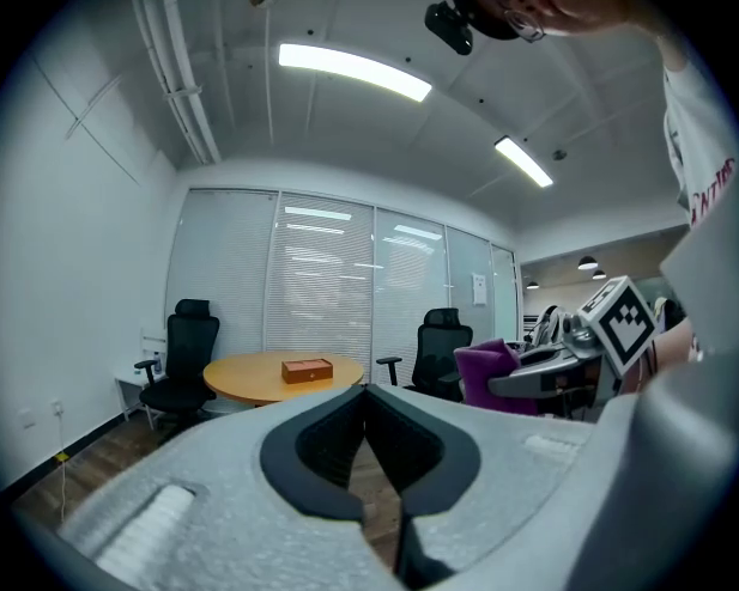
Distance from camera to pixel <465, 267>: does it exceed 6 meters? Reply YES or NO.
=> NO
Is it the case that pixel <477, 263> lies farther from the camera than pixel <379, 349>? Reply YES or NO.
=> YES
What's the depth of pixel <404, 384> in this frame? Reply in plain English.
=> The camera's distance to pixel <404, 384> comes out to 2.08 meters.
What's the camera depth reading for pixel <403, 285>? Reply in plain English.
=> From the lens, pixel <403, 285> is about 2.21 meters away.
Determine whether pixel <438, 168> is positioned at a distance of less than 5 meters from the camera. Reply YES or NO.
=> YES
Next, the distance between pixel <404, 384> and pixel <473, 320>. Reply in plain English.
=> Going straight from pixel <404, 384> to pixel <473, 320> covers 1.52 meters.
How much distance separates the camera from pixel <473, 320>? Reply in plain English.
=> Pixel <473, 320> has a depth from the camera of 2.63 meters.
